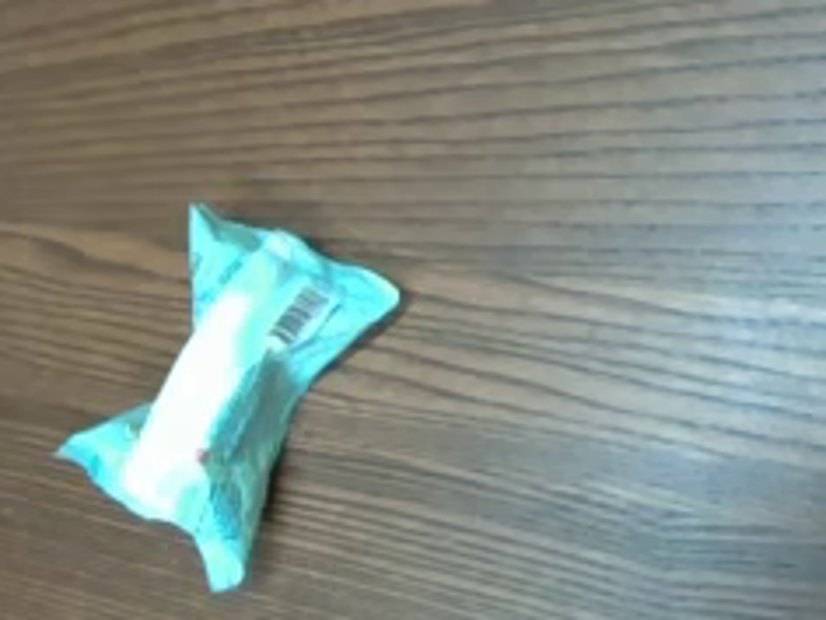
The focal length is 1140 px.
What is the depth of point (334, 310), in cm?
40.2
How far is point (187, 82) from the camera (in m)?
0.46
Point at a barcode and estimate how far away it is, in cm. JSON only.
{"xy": [309, 306], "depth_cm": 39.7}
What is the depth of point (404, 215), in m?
0.42
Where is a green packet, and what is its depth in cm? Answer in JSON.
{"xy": [176, 457], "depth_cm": 38.5}
